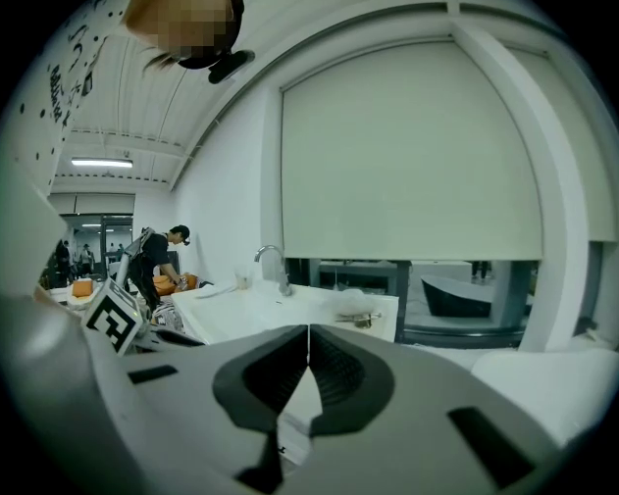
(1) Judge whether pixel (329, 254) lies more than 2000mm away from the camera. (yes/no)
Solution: no
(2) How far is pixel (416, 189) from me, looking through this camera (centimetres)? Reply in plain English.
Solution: Seen from the camera, pixel (416, 189) lies at a depth of 57.7cm.
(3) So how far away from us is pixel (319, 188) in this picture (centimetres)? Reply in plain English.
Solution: Pixel (319, 188) lies at roughly 86.7cm from the camera.
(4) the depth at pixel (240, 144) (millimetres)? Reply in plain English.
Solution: Relative to the camera, pixel (240, 144) sits at a depth of 1062mm.
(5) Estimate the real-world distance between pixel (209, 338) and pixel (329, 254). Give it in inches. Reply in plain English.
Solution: Measured in 3D, the distance from pixel (209, 338) to pixel (329, 254) is 27.2in.
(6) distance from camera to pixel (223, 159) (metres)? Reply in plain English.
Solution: Measured from the camera, pixel (223, 159) is 1.241m away.
